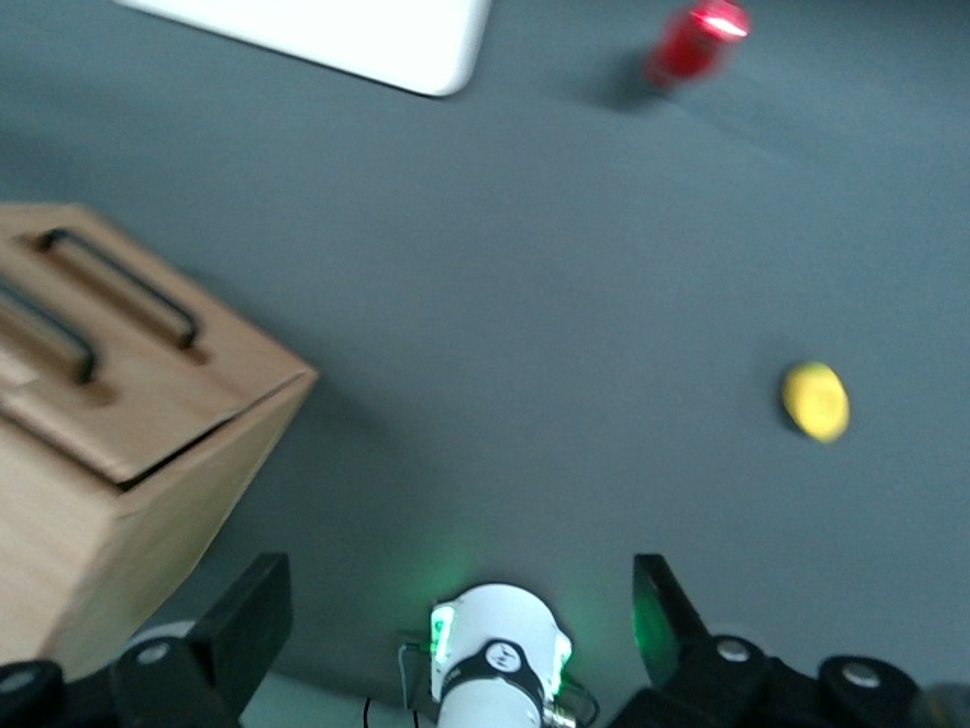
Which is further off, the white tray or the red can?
white tray
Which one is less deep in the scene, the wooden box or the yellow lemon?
wooden box
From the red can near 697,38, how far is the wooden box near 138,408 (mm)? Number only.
484
